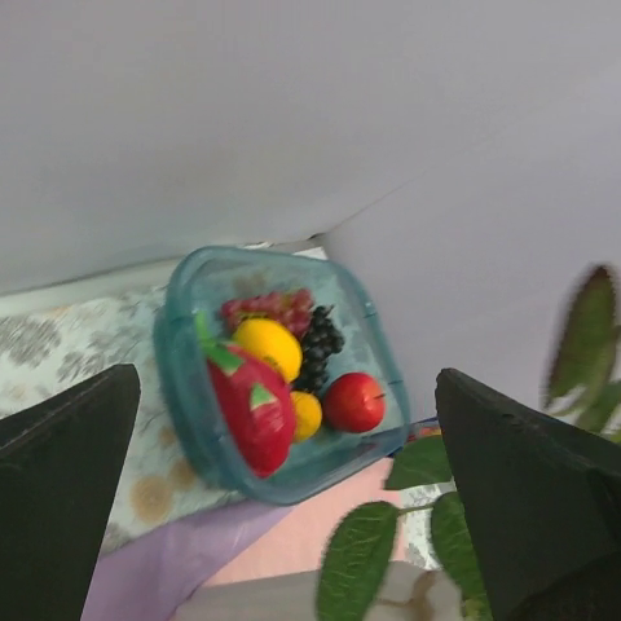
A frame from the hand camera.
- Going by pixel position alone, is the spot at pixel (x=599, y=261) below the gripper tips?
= no
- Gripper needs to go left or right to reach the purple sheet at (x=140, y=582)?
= left
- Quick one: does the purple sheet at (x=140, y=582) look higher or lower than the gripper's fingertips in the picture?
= lower
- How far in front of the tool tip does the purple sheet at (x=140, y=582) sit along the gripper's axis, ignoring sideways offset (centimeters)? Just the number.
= 0.6
